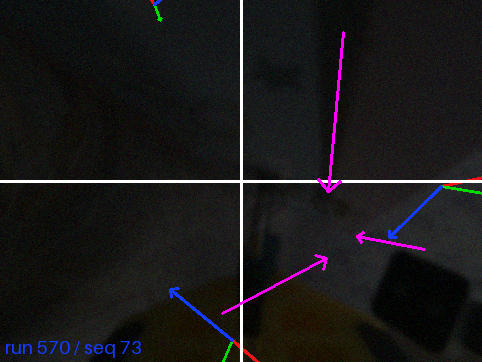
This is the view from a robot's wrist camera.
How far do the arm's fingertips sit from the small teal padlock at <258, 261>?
1.7 centimeters

